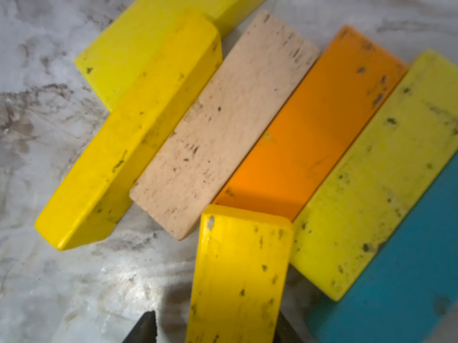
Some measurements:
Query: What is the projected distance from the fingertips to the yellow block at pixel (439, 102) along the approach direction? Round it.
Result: 2cm
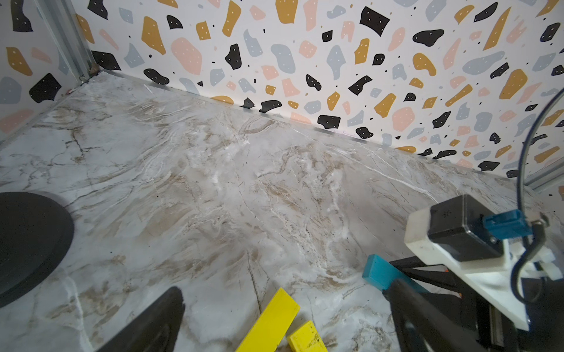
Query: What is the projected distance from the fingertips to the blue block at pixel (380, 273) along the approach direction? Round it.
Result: 10cm
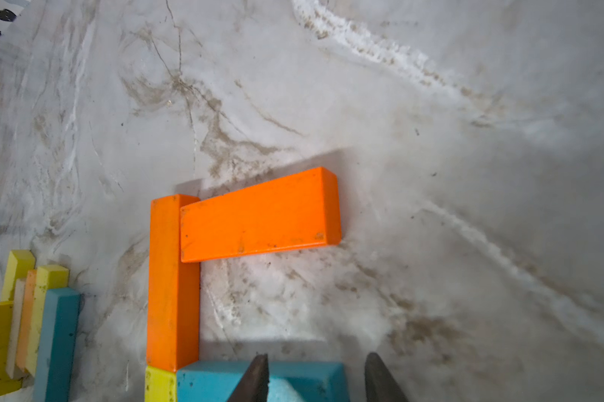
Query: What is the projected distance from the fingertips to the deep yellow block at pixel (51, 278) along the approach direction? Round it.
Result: 12cm
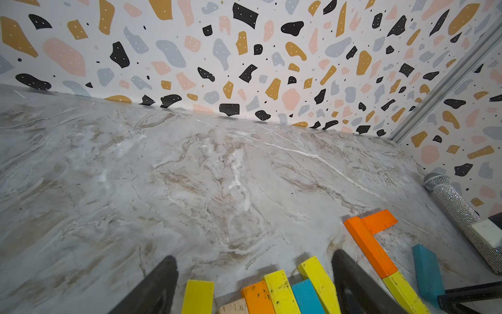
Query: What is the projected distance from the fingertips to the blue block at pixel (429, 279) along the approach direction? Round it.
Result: 11cm
